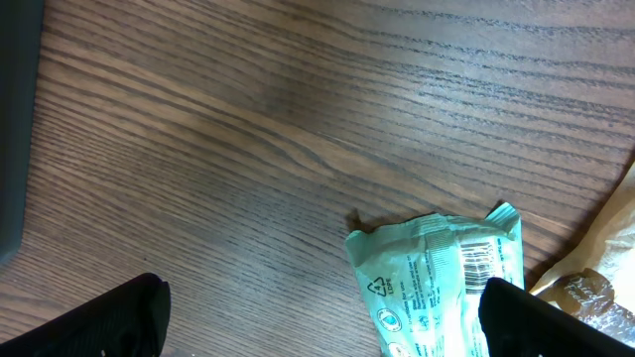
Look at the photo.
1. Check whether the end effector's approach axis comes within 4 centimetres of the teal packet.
no
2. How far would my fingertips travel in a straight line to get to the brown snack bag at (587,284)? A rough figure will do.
13 centimetres
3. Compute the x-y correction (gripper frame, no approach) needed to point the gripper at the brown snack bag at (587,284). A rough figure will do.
right: 12 centimetres and down: 3 centimetres
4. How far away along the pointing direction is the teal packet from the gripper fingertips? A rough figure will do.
4 centimetres
